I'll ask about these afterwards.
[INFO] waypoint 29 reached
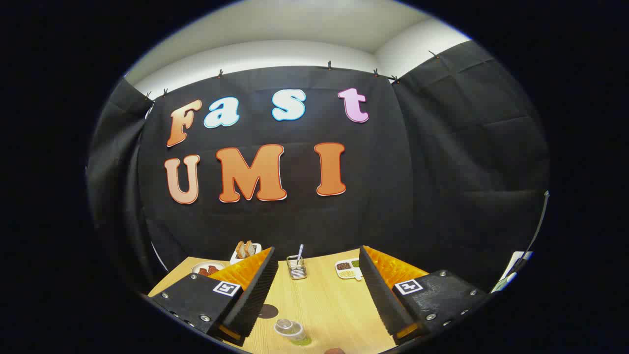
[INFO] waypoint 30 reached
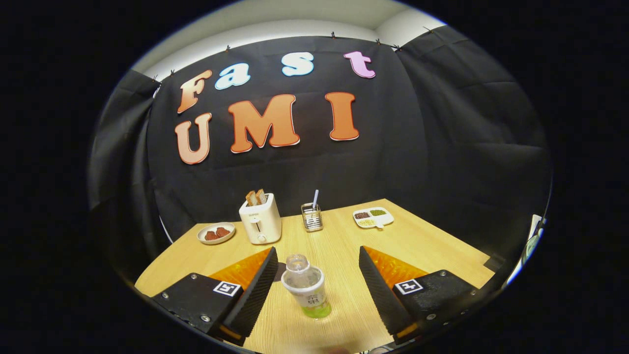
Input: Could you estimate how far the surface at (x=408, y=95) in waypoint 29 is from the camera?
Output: 800 mm
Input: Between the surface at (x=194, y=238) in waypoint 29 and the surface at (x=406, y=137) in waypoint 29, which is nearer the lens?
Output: the surface at (x=194, y=238) in waypoint 29
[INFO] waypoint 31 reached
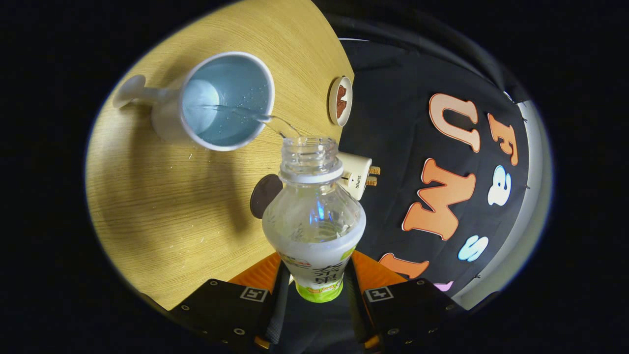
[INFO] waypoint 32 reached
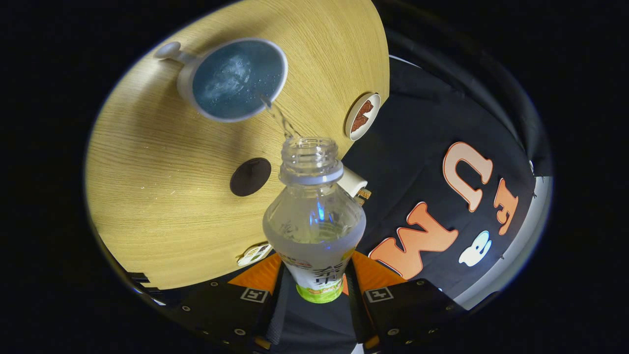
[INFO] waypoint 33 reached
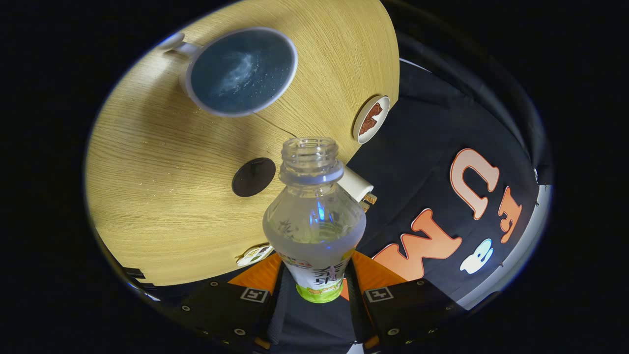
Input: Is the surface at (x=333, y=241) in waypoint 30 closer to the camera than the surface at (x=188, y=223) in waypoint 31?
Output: no
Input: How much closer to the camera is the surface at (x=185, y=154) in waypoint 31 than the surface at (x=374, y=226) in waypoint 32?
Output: 473 mm
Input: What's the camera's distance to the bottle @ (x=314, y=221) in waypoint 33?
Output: 79 mm
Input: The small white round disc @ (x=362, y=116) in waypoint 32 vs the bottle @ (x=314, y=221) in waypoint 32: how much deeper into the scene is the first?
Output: 388 mm
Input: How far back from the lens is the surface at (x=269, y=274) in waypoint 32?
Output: 95 mm
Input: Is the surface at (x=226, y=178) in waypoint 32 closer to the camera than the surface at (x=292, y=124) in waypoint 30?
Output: yes
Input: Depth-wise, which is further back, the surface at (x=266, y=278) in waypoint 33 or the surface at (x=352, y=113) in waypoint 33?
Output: the surface at (x=352, y=113) in waypoint 33
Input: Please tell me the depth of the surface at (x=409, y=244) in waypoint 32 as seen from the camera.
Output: 548 mm
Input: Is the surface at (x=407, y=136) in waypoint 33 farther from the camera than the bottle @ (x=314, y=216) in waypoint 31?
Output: yes
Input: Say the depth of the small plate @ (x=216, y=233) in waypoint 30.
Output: 570 mm
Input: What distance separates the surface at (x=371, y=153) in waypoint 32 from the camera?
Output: 661 mm
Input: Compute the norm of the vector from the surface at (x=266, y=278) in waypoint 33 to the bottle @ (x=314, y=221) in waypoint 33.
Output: 66 mm
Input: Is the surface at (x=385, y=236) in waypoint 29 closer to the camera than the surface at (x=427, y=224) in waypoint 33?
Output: no
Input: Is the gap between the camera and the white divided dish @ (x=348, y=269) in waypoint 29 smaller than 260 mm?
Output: no
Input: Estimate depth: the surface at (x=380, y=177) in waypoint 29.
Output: 838 mm
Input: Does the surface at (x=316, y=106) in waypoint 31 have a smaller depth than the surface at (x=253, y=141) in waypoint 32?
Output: no
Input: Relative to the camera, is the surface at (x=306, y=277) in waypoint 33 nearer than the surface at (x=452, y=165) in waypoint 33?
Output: yes
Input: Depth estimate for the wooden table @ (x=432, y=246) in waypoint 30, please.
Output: 367 mm
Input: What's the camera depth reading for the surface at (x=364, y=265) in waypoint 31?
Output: 106 mm
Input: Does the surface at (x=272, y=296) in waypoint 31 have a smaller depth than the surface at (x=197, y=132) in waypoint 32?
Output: yes
